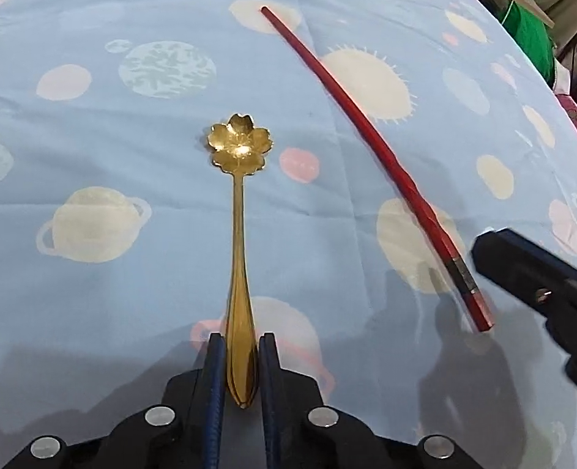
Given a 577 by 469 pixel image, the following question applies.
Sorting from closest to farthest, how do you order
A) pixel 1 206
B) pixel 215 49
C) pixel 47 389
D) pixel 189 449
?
pixel 189 449
pixel 47 389
pixel 1 206
pixel 215 49

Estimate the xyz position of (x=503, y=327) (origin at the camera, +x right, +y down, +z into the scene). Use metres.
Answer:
(0.113, 0.046, 0.168)

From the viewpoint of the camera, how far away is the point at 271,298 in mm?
139

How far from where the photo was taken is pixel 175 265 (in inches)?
5.28

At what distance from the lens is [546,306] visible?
0.359ft

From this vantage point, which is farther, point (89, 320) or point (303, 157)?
point (303, 157)

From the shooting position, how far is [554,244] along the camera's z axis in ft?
0.70

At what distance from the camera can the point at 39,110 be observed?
0.476ft

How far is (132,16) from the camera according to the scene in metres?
0.19

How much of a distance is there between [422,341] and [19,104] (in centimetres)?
22.0

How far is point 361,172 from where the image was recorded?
182 mm

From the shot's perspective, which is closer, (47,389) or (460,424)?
(47,389)

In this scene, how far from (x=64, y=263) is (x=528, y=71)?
497 millimetres

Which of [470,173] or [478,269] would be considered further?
[470,173]

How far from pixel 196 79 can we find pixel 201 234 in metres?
0.09

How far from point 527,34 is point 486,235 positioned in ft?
3.17

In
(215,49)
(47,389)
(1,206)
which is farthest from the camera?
(215,49)

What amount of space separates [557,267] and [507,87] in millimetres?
261

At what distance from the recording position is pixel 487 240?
0.14 m

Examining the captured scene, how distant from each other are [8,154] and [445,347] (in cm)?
21.4

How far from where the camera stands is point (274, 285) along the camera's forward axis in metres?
0.14

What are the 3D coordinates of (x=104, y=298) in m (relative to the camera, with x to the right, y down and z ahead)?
(-0.064, 0.022, 0.120)

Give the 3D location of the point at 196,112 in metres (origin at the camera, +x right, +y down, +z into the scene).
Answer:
(-0.043, -0.059, 0.170)
